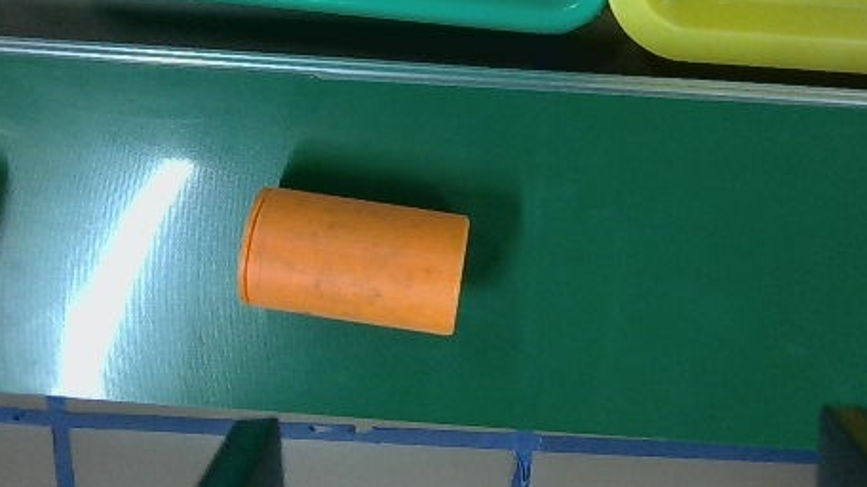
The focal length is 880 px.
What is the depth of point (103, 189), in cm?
35.1
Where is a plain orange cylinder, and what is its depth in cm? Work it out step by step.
Pixel: (337, 257)
Edges: (242, 243), (460, 276)
Size in pixels = sqrt((460 - 242)^2 + (276 - 243)^2) = 220 px
Actual size: about 8.0 cm
Depth = focal length * actual size / size in pixels = 880 * 8.0 / 220 = 32.0 cm
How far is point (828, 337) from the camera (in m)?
0.352
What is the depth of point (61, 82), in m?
0.340
